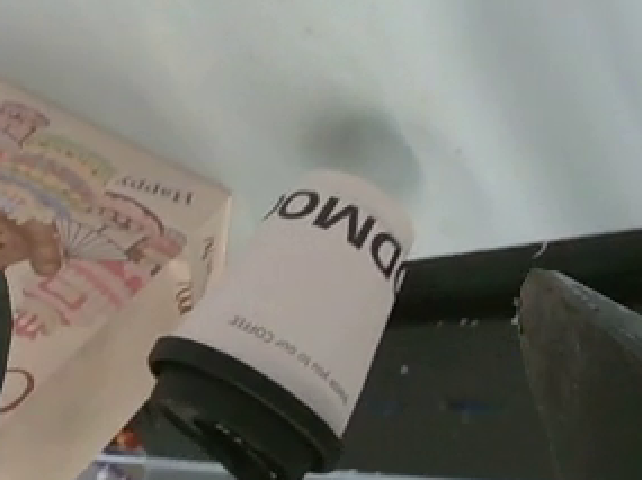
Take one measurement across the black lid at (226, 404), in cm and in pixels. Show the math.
True size ~ 7.7 cm
Edges: (156, 347), (309, 473)
Size in the image = sqrt((309 - 156)**2 + (473 - 347)**2) = 198 px
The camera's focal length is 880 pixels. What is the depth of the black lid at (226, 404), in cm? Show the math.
Depth = focal length * true size / size in the image = 880 * 7.7 / 198 = 34.2 cm
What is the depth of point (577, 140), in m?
0.378
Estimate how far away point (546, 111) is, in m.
0.378
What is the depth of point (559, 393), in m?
0.129
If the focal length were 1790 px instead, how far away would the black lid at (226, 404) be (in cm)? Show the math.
Depth = focal length * true size / size in the image = 1790 * 7.7 / 198 = 69.6 cm
